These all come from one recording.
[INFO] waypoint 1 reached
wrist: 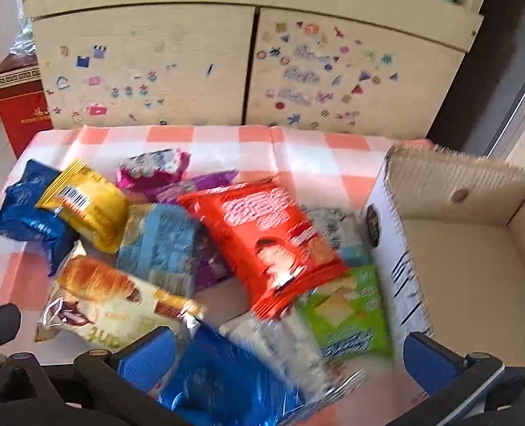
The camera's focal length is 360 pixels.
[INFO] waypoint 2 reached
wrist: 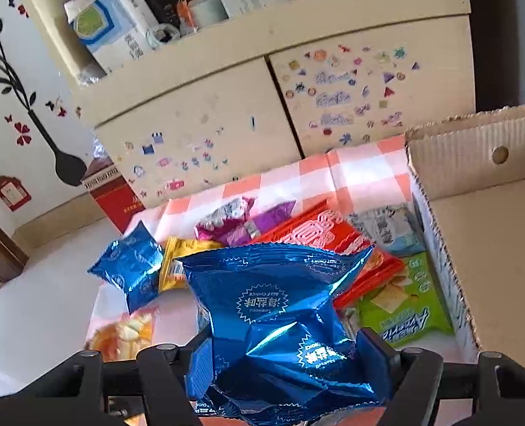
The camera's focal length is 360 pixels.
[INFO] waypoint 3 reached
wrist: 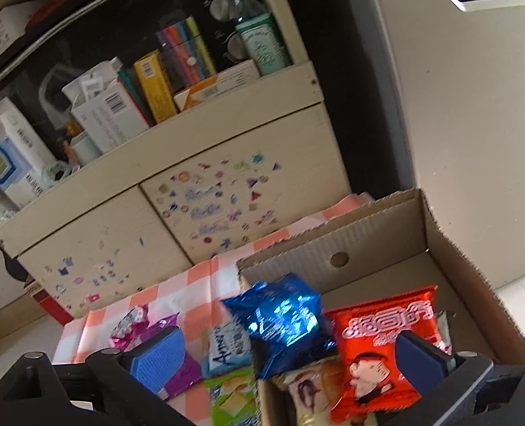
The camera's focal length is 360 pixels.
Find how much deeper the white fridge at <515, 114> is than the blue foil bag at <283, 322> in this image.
Close to 10.3cm.

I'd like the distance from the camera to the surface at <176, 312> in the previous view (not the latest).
34.4cm, roughly.

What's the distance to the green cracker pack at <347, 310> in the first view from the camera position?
Estimated at 25.1cm.

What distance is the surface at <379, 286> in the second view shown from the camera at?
26.4cm from the camera.

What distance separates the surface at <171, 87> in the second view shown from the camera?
I'd estimate 42.2cm.

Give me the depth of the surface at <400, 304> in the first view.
Roughly 22.0cm from the viewpoint.

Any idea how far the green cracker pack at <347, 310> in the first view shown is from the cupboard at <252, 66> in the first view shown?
That's roughly 28.5cm.

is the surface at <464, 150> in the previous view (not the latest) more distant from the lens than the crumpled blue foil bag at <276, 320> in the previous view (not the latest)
yes

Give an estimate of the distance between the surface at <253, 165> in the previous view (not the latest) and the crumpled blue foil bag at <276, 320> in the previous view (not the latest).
39.0cm

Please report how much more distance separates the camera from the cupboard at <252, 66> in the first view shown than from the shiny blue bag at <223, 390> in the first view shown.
It's 21.2cm deeper.

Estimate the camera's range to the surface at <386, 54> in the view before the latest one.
Its depth is about 38.8cm.

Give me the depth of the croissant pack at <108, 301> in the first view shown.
It's 21.1cm away.

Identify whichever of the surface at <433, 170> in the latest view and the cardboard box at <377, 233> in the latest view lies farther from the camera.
The surface at <433, 170> in the latest view lies farther out.

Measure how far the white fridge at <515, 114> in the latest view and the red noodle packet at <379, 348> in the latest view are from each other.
Approximately 35.6cm.

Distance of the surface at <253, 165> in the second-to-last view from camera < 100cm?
yes

